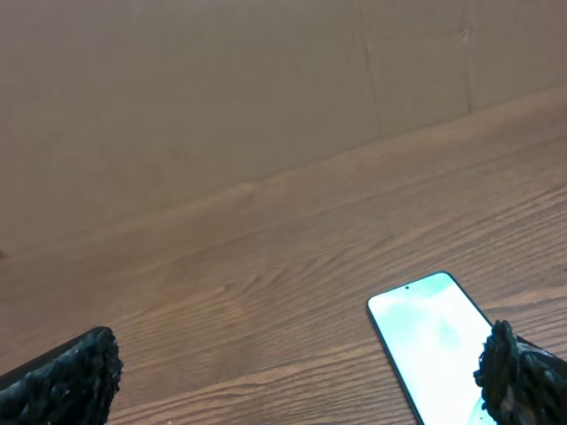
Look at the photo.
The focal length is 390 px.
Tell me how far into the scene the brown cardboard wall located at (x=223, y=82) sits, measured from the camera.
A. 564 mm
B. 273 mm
A.
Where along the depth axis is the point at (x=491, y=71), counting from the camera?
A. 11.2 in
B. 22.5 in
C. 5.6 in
B.
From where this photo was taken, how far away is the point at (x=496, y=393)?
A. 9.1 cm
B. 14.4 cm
A.
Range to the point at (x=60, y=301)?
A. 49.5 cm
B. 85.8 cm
A.
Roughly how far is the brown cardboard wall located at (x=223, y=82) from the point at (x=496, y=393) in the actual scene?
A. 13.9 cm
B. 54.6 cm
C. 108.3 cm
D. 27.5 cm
B.
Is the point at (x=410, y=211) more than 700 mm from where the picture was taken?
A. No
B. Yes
A.
